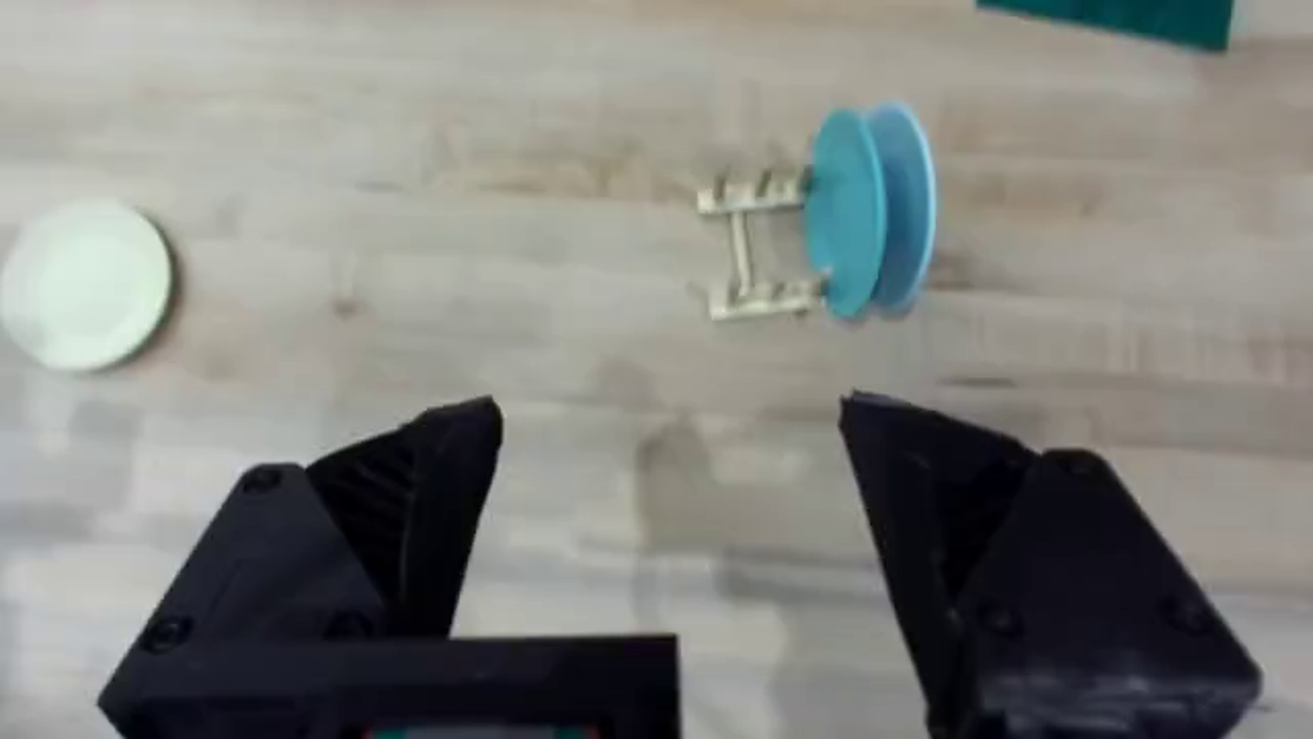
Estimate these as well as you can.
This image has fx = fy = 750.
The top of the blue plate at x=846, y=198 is 4.4 inches above the table.
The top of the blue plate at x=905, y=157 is 4.7 inches above the table.
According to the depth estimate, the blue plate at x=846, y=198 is 15.8 inches from the camera.
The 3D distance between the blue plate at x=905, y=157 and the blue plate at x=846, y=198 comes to 1.6 inches.
